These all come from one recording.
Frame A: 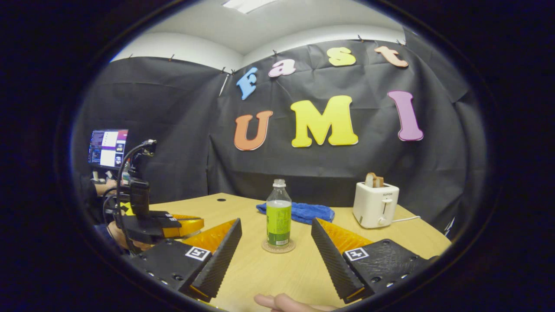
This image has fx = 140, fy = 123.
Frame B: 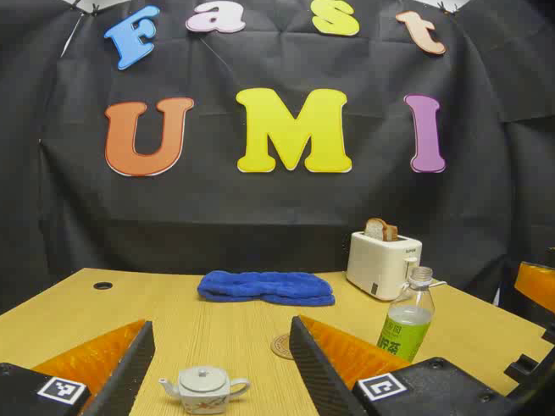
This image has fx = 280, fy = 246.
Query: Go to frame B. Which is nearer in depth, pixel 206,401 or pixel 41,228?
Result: Pixel 206,401.
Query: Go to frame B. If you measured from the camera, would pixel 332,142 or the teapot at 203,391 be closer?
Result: The teapot at 203,391.
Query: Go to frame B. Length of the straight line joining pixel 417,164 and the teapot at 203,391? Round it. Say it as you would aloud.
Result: Eighty-six centimetres.
